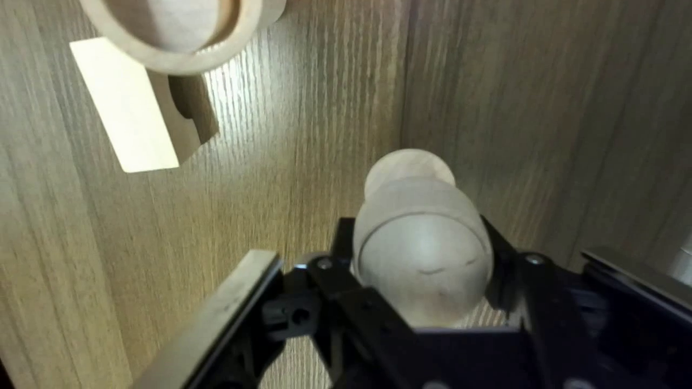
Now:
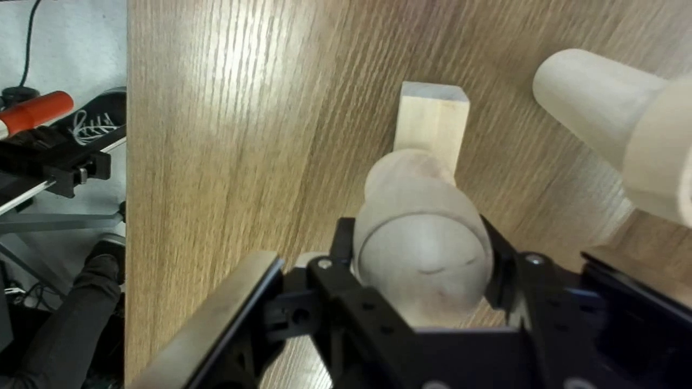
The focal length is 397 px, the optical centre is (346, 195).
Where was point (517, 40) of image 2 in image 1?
out of view
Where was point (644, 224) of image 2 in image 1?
[415, 123]
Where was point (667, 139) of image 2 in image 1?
out of view
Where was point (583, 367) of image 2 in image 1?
on the gripper
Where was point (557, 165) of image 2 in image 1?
[297, 80]
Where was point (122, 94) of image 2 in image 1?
hidden
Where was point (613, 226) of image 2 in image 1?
[387, 133]
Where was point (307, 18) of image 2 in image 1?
out of view
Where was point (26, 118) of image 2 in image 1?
out of view
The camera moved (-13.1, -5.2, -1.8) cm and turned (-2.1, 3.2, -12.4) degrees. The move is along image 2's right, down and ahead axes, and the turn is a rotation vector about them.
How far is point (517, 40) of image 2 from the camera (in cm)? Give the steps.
In image 1: out of view, so can't triangulate
Estimated depth ~ 18.2 cm
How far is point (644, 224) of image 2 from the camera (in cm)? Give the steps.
In image 1: (415, 123)
Lens distortion: small
Corrected for the turn = (415, 123) rotated by (2.1, -3.2, 12.4) degrees = (408, 123)
Disparity in x = 408 - 644 = -236 px
Pixels from centre = 408 - 346 = 62 px
Depth = (focal length * move right - pixels from centre * move ahead) / disparity = (397 * (-13.1) - 62 * (-1.8)) / (-236) = (-5200.7 - (-111.6)) / (-236) = -5089.1 / (-236) = 21.6 cm
